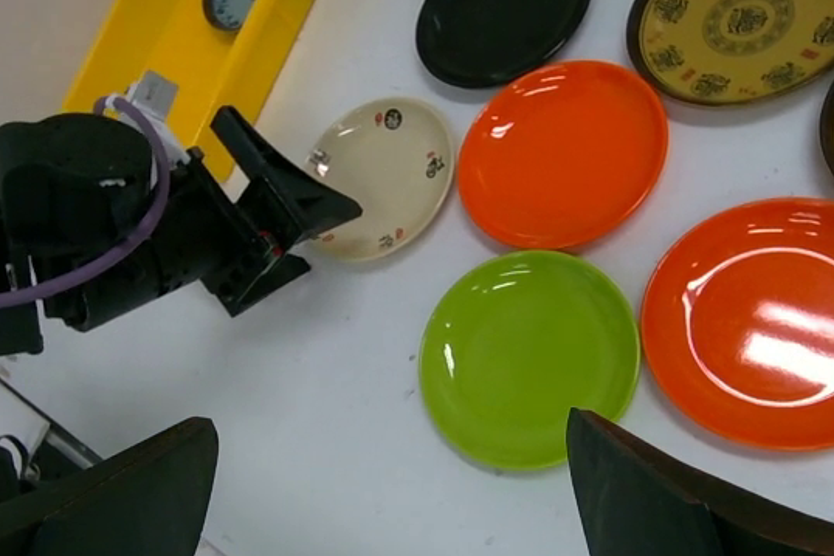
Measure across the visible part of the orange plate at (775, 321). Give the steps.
Physical span ≈ 14.7 cm
Edges: (773, 200), (773, 448)
Span in pixels = 448 - 200 = 248 px
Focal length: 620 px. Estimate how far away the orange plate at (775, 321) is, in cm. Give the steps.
Depth = focal length * physical span / span in pixels = 620 * 14.7 / 248 = 36.8 cm
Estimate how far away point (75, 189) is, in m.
0.292
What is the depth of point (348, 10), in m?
0.595
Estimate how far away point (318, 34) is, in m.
0.605
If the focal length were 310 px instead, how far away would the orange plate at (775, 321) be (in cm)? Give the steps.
Depth = focal length * physical span / span in pixels = 310 * 14.7 / 248 = 18.4 cm
